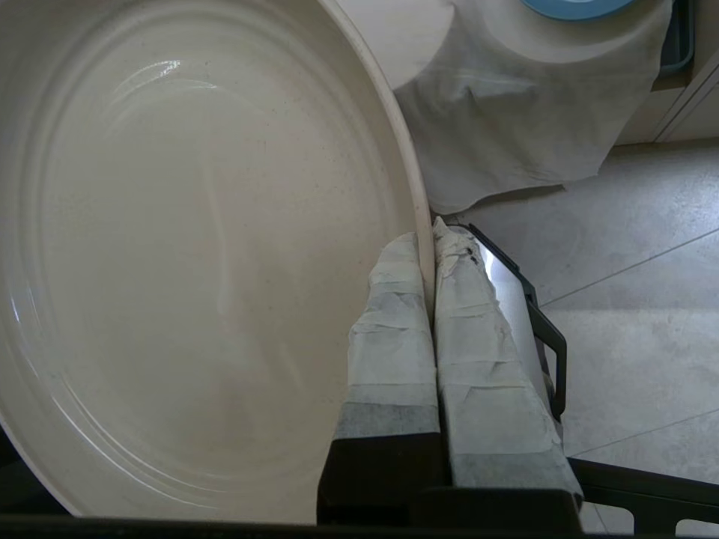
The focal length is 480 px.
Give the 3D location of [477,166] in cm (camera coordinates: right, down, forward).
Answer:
(20.8, -18.0, 83.8)

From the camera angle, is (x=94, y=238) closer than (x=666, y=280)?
Yes

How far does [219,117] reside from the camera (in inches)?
6.58

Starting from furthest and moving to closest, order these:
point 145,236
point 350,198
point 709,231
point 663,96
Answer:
point 709,231 > point 663,96 > point 145,236 > point 350,198

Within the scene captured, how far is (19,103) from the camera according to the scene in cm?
18.0

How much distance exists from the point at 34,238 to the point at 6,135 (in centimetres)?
3.9

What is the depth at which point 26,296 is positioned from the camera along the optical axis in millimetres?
198

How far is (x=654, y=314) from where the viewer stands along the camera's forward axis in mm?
954

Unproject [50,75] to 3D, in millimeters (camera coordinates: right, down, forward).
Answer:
(-109, -69, 178)

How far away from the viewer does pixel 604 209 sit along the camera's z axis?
38.69 inches

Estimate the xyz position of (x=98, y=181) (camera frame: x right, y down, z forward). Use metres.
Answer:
(-0.097, -0.033, 0.186)

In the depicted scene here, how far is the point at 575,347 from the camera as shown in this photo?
1.019m

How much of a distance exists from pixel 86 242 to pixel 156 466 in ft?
0.300

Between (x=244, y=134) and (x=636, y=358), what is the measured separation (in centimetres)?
104.2

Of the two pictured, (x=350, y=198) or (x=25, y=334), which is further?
(x=25, y=334)

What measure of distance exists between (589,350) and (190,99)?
1.032 m

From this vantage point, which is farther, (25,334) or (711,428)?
(711,428)

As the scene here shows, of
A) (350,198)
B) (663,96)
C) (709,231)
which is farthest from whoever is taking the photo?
(709,231)

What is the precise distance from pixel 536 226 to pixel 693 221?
11.80 inches

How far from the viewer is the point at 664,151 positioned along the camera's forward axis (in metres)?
0.927

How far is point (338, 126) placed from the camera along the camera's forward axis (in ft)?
0.491

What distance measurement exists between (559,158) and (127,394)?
76.7 centimetres

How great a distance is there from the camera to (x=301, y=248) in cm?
16.3
